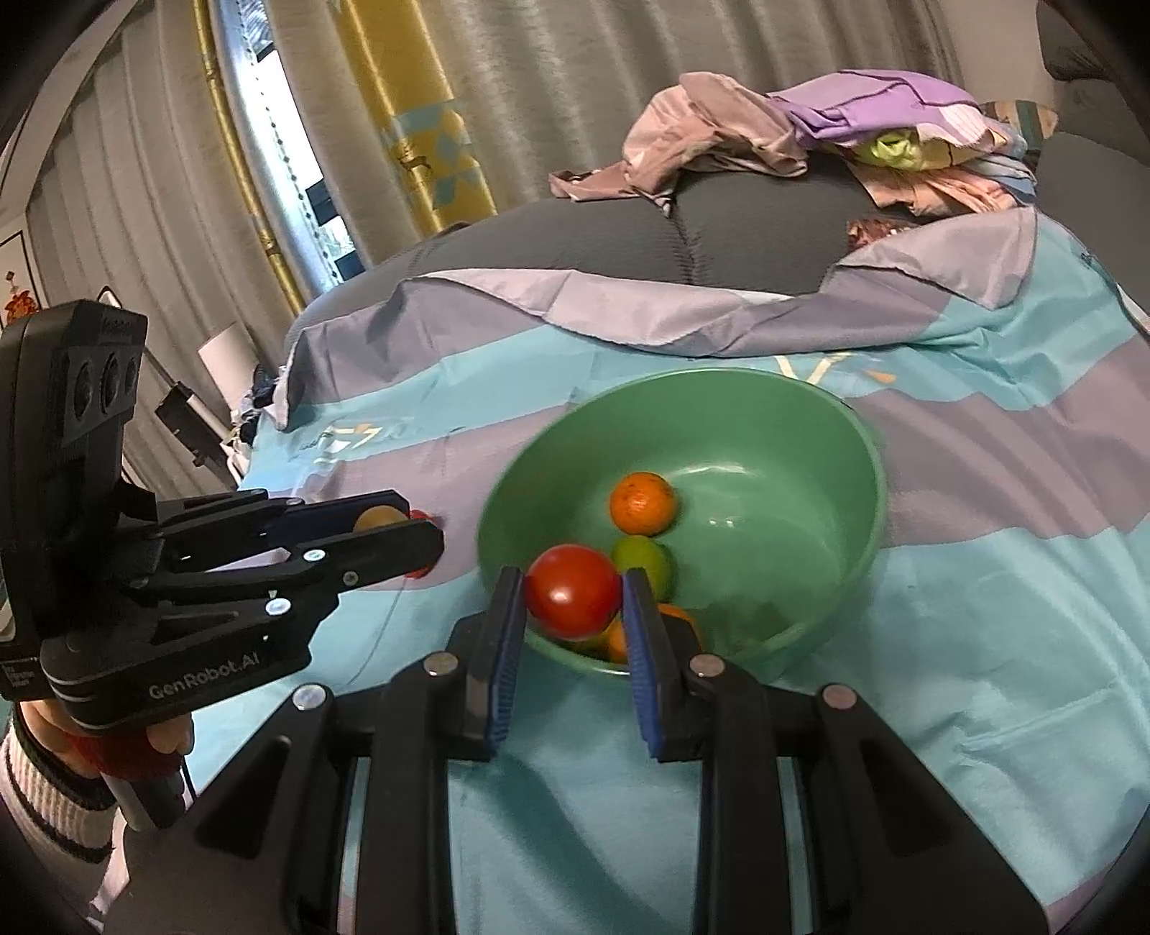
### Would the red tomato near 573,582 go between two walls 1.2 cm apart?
No.

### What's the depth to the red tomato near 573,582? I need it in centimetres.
11.3 cm.

